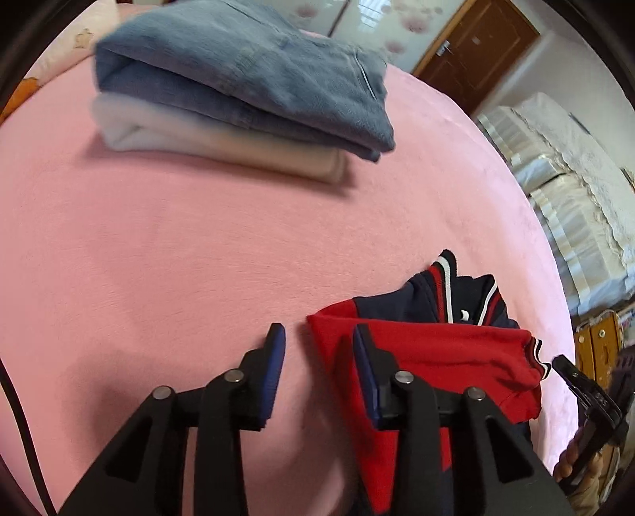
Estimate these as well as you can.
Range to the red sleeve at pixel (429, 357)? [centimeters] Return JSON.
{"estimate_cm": 14.8}
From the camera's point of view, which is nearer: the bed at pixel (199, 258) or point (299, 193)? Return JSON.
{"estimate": "bed at pixel (199, 258)"}
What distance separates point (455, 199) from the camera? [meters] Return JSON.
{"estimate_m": 0.310}
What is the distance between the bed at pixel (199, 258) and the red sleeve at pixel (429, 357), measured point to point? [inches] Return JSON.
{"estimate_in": 6.6}
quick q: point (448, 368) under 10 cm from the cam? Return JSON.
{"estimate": false}
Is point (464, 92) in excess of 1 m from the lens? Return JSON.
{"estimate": true}
